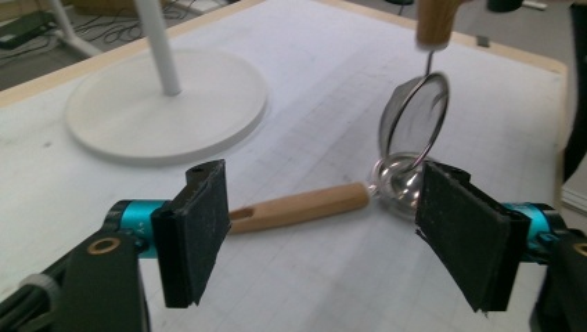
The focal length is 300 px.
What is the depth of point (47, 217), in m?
0.228
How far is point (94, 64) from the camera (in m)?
0.401
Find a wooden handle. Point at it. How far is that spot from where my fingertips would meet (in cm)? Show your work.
Where the fingertips would meet: pixel (319, 185), depth ≈ 11.4 cm
Wooden handle: pixel (301, 208), depth ≈ 22.8 cm
Ahead = object depth - fingertip depth = 22.8 - 11.4 = 11.4 cm
Right of the fingertips ≈ -0.4 cm
Down from the fingertips ≈ 2.5 cm
Straight-line distance = sqrt(ahead^2 + right^2 + down^2) = sqrt(11.4^2 + (-0.4)^2 + 2.5^2) = 11.7 cm
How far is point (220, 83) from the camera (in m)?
0.348
